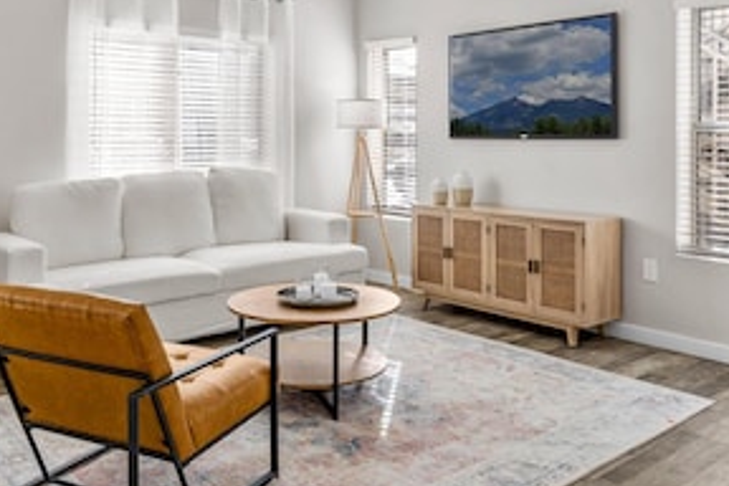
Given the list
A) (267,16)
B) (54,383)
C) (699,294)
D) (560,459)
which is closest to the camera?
(54,383)

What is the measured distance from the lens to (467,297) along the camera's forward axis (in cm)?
535

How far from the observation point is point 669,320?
187 inches

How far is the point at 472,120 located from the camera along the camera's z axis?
5683 millimetres

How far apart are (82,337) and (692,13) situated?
388 cm

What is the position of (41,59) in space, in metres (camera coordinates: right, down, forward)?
(-2.11, -1.21, 4.79)

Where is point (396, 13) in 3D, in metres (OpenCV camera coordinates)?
(0.27, -1.94, 6.18)

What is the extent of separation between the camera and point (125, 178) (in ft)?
16.6

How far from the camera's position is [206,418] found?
2.56 meters

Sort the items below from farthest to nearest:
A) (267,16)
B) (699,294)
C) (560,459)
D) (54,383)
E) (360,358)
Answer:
(267,16) → (699,294) → (360,358) → (560,459) → (54,383)

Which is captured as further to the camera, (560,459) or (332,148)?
(332,148)

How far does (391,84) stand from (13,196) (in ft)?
10.5

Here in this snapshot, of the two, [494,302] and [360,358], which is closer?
[360,358]

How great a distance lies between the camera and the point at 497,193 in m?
5.63

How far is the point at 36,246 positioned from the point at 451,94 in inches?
126

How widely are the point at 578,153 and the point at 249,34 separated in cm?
264

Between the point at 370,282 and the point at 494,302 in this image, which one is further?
the point at 370,282

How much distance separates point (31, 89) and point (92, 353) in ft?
10.1

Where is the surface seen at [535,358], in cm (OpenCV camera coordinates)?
(98, 63, 451)

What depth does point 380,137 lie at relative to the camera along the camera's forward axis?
6.58 meters

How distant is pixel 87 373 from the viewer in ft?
7.84

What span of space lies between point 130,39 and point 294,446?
10.7 ft

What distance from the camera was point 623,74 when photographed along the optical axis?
4.77m
